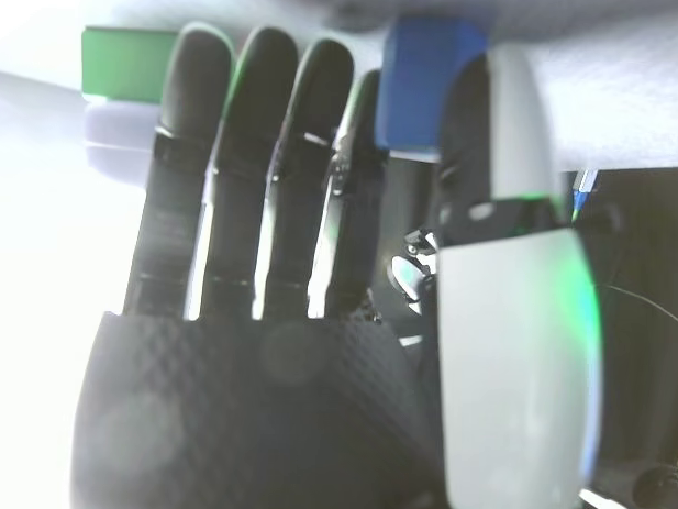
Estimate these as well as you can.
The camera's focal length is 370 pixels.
Estimate the real-world distance between the spot at pixel (117, 109) and the spot at pixel (458, 46).
A) 15 cm
B) 9 cm
A
Quick one: depth of the spot at pixel (339, 15)?
A) 13 cm
B) 8 cm
C) 3 cm
D) 5 cm
A
How far is the spot at pixel (45, 236) from me, looking through this camera?
A) 43 cm
B) 94 cm
A
camera to the spot at pixel (69, 137) distance pls
A) 93 cm
B) 44 cm
B
Which of these is closer to the viewer: the spot at pixel (458, 46) or the spot at pixel (24, 217)?
A) the spot at pixel (24, 217)
B) the spot at pixel (458, 46)
B
Find the distance between the spot at pixel (117, 109) and the camera.
A) 27 cm
B) 17 cm
B
The spot at pixel (15, 181) — depth?
A) 41 cm
B) 26 cm
A
